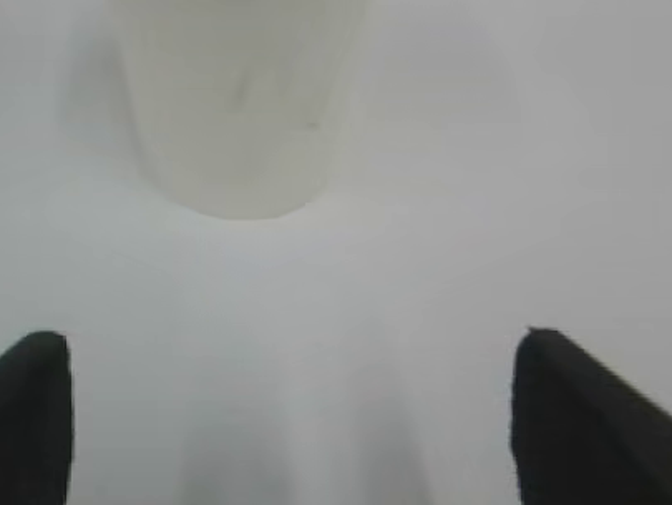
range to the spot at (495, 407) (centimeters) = 17.7
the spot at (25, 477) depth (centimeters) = 10.1
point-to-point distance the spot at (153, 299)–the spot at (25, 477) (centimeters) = 8.5
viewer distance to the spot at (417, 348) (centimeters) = 18.5
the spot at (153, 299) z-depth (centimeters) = 18.5
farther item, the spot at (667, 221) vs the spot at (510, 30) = spot at (510, 30)
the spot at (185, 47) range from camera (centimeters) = 15.9
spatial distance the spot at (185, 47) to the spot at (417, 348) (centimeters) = 8.2
